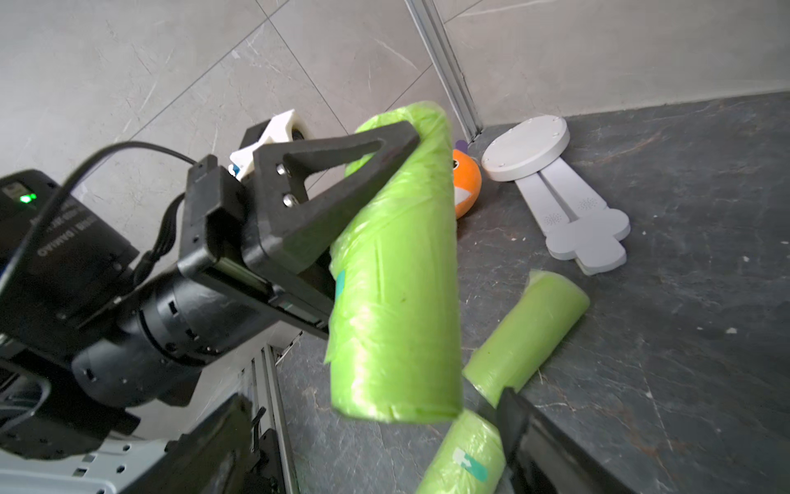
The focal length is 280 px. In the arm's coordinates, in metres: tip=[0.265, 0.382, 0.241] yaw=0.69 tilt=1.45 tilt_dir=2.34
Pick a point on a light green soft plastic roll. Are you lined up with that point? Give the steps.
Light green soft plastic roll: pixel (393, 350)
Spot straight below the gripper: (382, 405)
Gap right in the picture ≈ 0.013 m
Gap up in the picture ≈ 0.008 m
Picture right, in the arm's axes = (cos(yaw), sin(yaw)) = (cos(0.69), sin(0.69)) = (0.771, 0.637)
Picture up, in the arm's axes = (-sin(yaw), cos(yaw)) = (-0.637, 0.771)
Move = gap right × picture right + gap up × picture up = 0.013 × (0.771, 0.637) + 0.008 × (-0.637, 0.771) = (0.005, 0.014) m
Target = tip + move = (0.265, 0.382) + (0.005, 0.014) = (0.270, 0.396) m
Distance to move = √(0.005² + 0.014²) = 0.015 m
Lined up (within 0.02 m)? 0.015 < 0.02, so yes
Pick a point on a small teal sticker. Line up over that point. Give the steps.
Small teal sticker: pixel (462, 458)
Spot straight below the gripper: (382, 405)
Gap right in the picture ≈ -0.039 m (as if seen from straight overhead; perspective puts the point's pixel right of the landing spot)
Gap up in the picture ≈ 0.048 m (as if seen from straight overhead; perspective puts the point's pixel below the landing spot)
Picture right, in the arm's axes = (cos(yaw), sin(yaw)) = (cos(0.69), sin(0.69)) = (0.771, 0.637)
Picture up, in the arm's axes = (-sin(yaw), cos(yaw)) = (-0.637, 0.771)
Move = gap right × picture right + gap up × picture up = -0.039 × (0.771, 0.637) + 0.048 × (-0.637, 0.771) = (-0.061, 0.012) m
Target = tip + move = (0.265, 0.382) + (-0.061, 0.012) = (0.204, 0.394) m
Distance to move = √((-0.061)² + 0.012²) = 0.062 m
Lined up to begin with (within 0.02 m)? 0.062 ≥ 0.02, so no
